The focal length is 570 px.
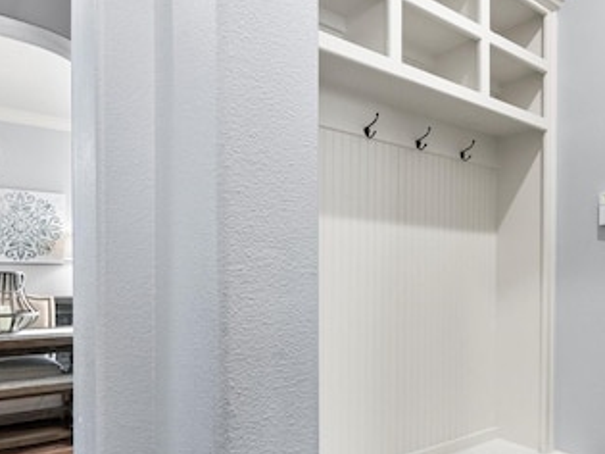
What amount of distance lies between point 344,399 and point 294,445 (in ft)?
2.47

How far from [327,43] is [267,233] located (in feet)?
2.25

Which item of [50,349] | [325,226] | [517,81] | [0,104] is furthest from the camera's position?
[0,104]

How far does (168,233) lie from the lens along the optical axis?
50.6 inches

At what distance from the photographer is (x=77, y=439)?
136 cm

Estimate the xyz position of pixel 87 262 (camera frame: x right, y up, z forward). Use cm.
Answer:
(-43, -8, 133)

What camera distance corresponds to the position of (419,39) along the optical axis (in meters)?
2.06

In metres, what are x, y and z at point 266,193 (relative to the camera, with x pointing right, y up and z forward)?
(-0.06, 0.06, 1.16)

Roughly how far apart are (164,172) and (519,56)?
1.41 m

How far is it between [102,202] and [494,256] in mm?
1588

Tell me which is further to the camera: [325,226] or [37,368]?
[37,368]

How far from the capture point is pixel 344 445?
6.12 ft

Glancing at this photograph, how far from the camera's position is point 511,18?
2.22 metres

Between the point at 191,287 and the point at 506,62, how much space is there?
156cm

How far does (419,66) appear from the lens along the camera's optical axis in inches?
84.3

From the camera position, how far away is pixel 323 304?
6.10 feet

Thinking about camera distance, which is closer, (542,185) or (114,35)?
(114,35)

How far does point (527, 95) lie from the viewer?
2204mm

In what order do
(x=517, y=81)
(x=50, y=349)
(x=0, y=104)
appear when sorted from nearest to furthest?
(x=517, y=81), (x=50, y=349), (x=0, y=104)

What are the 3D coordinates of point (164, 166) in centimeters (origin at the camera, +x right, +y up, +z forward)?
(-27, 12, 131)

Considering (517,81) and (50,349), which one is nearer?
(517,81)

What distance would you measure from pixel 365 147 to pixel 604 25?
99 cm

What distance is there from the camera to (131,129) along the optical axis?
4.32 ft
